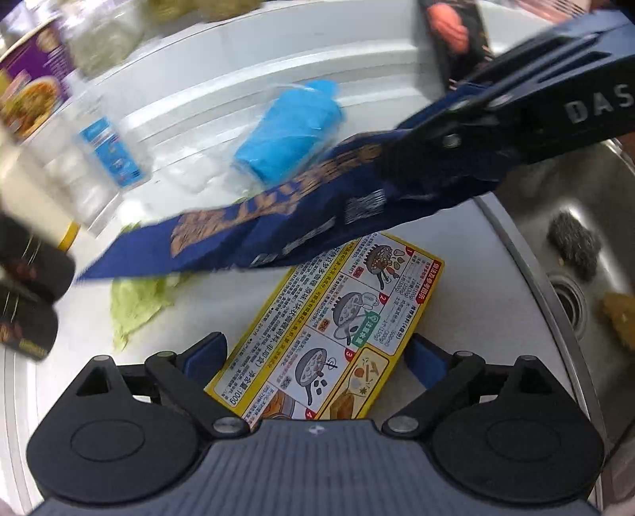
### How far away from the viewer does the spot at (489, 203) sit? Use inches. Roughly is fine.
7 inches

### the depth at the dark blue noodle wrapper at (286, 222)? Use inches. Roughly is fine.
4 inches

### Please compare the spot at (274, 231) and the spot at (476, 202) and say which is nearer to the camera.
the spot at (274, 231)

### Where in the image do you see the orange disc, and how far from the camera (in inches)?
I'd need a view that shows the orange disc, and this one doesn't.

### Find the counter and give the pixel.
(468, 286)

